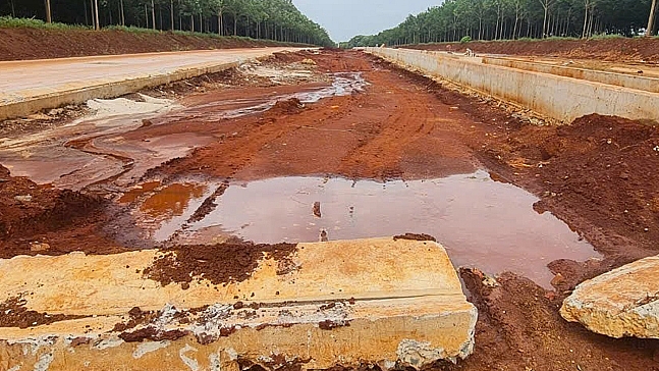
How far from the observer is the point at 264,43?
241ft

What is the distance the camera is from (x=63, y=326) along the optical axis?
6.94ft

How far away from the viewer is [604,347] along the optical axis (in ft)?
7.97

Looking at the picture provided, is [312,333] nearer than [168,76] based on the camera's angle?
Yes

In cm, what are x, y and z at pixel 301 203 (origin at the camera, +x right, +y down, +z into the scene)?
(-28, 18, 467)

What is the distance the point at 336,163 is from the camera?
20.1 feet

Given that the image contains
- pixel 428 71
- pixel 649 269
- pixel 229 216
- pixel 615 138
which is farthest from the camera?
pixel 428 71

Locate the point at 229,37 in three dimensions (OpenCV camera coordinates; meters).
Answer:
(-12.83, -19.22, 56.57)

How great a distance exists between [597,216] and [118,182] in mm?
5092

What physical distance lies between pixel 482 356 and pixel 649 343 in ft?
3.01

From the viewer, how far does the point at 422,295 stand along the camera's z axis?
7.79 feet

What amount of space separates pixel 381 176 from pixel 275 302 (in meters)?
3.52

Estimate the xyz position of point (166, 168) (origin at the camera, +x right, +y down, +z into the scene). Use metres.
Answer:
(-2.02, -0.22, 5.53)

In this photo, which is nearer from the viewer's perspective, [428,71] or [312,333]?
[312,333]

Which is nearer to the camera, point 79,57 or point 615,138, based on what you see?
point 615,138

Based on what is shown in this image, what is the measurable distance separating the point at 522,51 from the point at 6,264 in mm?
48447

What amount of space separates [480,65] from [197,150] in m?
10.6

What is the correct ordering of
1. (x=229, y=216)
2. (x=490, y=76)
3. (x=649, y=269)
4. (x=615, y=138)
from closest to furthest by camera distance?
(x=649, y=269) < (x=229, y=216) < (x=615, y=138) < (x=490, y=76)

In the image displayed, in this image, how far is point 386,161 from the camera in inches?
248

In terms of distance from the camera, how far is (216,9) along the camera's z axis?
164ft

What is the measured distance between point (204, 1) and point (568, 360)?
49898 mm

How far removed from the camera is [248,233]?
12.8 feet

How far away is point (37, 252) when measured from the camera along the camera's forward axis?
330cm
